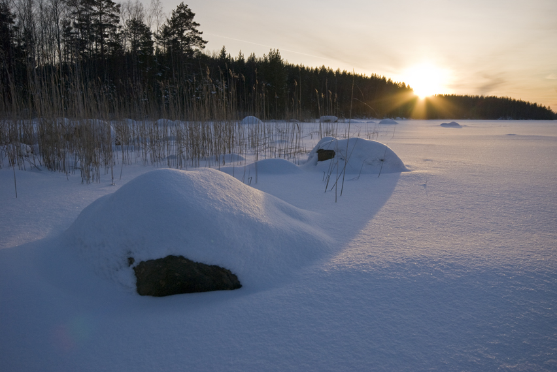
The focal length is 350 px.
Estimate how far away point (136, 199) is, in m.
2.71
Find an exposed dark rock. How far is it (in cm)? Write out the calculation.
Position in the image: (182, 277)
Endpoints: (136, 275), (236, 278)
Size in the image = sqrt((236 - 136)^2 + (278 - 275)^2) = 100 px
True size: about 69.0 cm
Distance from the camera = focal length * true size / size in the image = 350 * 69.0 / 100 = 241.5 cm
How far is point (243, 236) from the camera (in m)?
2.62
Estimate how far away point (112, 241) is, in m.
2.58
